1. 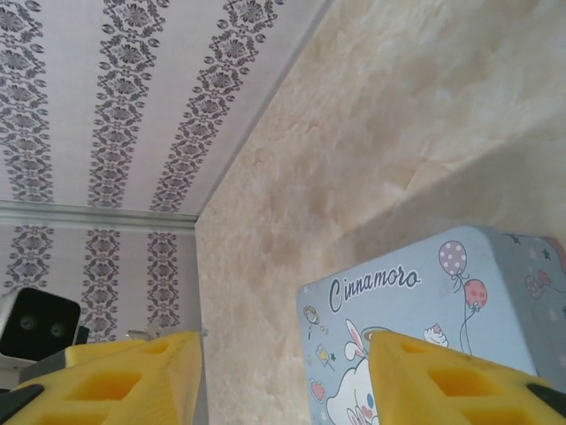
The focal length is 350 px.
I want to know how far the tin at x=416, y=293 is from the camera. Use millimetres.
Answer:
Approximately 189 mm
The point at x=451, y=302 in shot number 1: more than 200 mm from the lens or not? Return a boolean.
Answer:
False
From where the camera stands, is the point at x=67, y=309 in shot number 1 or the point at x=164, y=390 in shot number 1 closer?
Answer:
The point at x=164, y=390 in shot number 1
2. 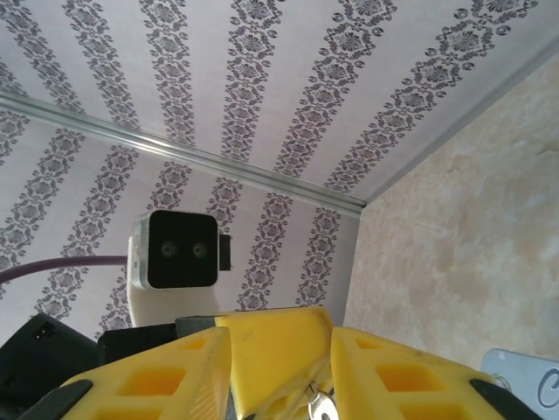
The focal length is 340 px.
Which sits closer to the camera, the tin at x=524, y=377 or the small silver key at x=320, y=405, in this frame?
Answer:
The small silver key
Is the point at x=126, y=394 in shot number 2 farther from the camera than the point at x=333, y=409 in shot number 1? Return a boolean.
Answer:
False
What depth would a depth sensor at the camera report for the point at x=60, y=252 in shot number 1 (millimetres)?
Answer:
Approximately 751 mm
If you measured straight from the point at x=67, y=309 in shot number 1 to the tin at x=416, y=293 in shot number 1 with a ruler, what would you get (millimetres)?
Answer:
Approximately 216 mm
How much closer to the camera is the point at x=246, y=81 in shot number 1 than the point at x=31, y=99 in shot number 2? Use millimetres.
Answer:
270 mm
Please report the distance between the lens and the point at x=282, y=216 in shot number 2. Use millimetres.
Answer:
Approximately 882 mm
